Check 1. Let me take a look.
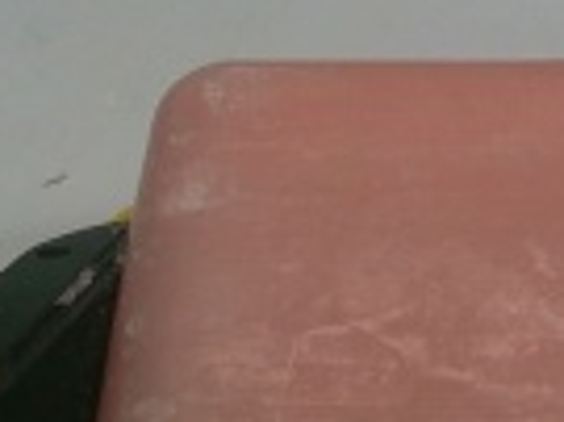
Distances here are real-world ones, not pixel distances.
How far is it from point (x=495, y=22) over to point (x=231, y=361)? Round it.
About 14 cm

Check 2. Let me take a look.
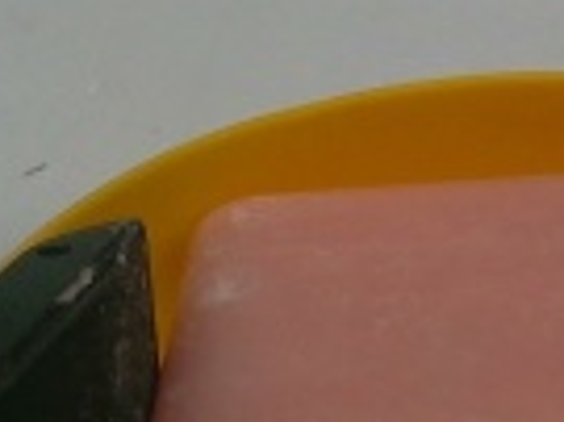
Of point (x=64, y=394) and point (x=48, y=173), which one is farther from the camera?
Point (x=48, y=173)

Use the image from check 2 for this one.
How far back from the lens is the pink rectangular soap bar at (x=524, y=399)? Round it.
About 7 cm

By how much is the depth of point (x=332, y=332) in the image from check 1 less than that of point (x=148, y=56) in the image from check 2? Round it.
11 cm

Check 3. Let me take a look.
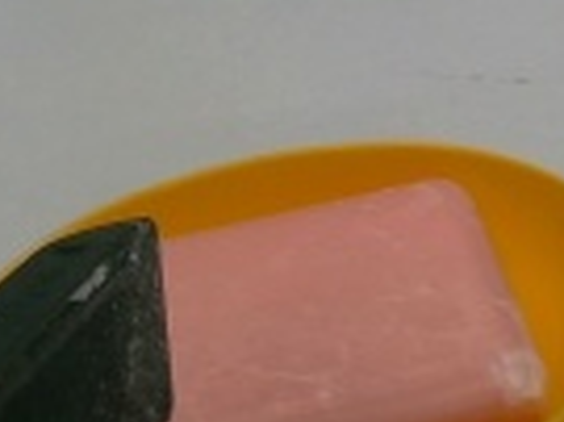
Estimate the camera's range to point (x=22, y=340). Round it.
About 7 cm

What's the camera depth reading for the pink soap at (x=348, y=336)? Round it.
About 16 cm

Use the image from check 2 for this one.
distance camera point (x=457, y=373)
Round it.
About 8 cm

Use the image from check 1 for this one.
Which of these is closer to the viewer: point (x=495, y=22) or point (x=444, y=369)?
Point (x=444, y=369)

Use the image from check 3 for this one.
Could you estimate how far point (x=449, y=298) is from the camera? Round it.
About 16 cm

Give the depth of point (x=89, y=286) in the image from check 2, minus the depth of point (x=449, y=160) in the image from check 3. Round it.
-10 cm

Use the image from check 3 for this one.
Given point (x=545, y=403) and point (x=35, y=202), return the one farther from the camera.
Point (x=35, y=202)

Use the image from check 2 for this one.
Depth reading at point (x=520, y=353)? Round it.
About 8 cm

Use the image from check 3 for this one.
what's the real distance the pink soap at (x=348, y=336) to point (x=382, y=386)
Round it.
About 1 cm

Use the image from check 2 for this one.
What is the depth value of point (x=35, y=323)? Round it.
About 8 cm

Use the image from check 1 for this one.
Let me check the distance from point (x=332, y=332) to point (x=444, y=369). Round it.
About 1 cm

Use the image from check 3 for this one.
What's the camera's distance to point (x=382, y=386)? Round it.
About 15 cm

